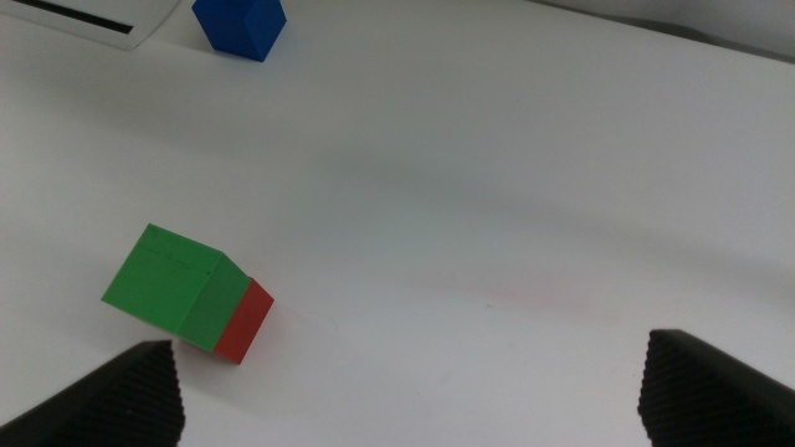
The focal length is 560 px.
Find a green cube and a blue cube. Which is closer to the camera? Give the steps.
Green cube: pixel (178, 286), depth ≈ 30.6 cm
Blue cube: pixel (241, 24), depth ≈ 45.9 cm
Comparison: 30.6 < 45.9
Closer: green cube
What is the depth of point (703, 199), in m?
0.411
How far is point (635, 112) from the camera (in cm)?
44.7
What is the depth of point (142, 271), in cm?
31.2
